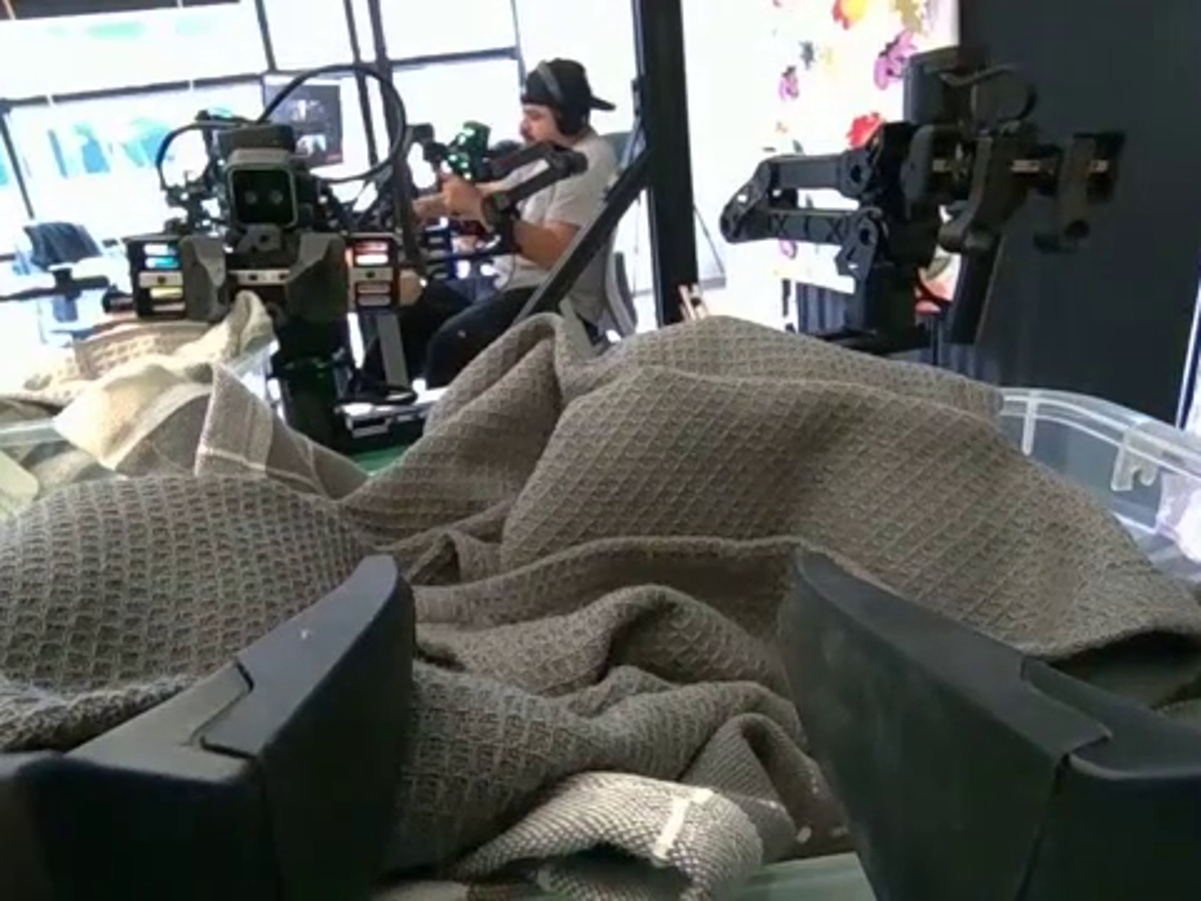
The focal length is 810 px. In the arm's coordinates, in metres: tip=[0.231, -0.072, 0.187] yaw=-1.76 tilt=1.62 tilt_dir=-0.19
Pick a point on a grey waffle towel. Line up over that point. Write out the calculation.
Grey waffle towel: at (716, 501)
Where the gripper would land: (615, 803)
Error right in the image ≈ 0.041 m
Error up in the image ≈ 0.117 m
Image right, in the arm's axes = (cos(yaw), sin(yaw)) = (cos(-1.76), sin(-1.76)) = (-0.188, -0.982)
Image up, in the arm's axes = (-sin(yaw), cos(yaw)) = (0.982, -0.188)
Move = error right × image right + error up × image up = 0.041 × (-0.188, -0.982) + 0.117 × (0.982, -0.188) = (0.107, -0.062) m
New position = tip + move = (0.231, -0.072) + (0.107, -0.062) = (0.338, -0.134) m
Distance to move = √(0.107² + (-0.062)²) = 0.124 m
Lined up to begin with (within 0.02 m)? 0.124 ≥ 0.02, so no
